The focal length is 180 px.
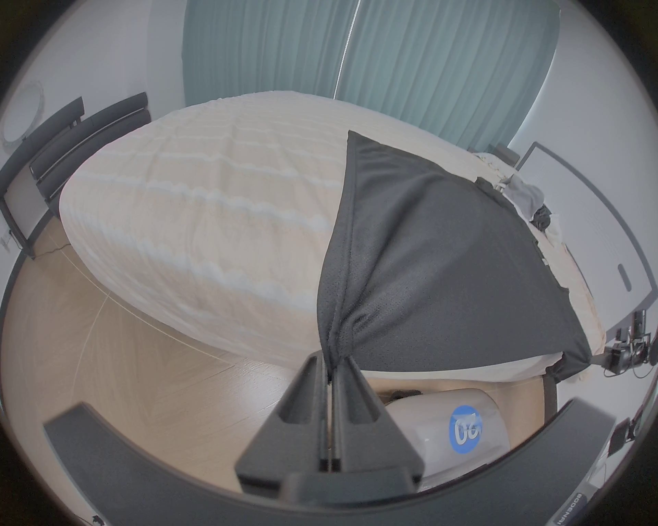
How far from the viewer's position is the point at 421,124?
121.0cm

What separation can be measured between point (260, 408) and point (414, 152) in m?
0.80

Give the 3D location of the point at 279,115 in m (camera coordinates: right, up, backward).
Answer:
(-0.133, 0.403, -0.389)

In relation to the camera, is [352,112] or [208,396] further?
[352,112]

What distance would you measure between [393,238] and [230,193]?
0.17m

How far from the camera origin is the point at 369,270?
0.14 meters

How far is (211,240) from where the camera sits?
0.14 meters

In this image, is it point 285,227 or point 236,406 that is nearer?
point 285,227

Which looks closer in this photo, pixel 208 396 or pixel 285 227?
pixel 285 227

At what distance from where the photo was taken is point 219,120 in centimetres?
31.4

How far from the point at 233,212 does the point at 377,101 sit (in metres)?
1.71

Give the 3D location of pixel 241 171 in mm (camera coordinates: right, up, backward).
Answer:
(-108, 113, -193)

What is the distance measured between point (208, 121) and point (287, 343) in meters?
0.51

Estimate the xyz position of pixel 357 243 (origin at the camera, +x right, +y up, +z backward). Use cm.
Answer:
(2.6, 1.7, -15.4)

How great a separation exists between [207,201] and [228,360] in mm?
453

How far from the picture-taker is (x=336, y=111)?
0.56 metres

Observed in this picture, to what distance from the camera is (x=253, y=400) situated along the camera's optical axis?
373mm

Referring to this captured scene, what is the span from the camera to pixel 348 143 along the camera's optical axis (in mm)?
292

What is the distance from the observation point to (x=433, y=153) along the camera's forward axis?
0.49 metres

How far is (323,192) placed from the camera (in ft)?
0.65

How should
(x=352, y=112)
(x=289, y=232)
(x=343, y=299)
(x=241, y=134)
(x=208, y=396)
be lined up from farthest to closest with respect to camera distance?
1. (x=352, y=112)
2. (x=208, y=396)
3. (x=241, y=134)
4. (x=289, y=232)
5. (x=343, y=299)

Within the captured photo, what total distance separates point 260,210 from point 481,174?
36.50 inches

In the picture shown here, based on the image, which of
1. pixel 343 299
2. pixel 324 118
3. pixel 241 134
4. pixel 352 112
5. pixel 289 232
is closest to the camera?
pixel 343 299
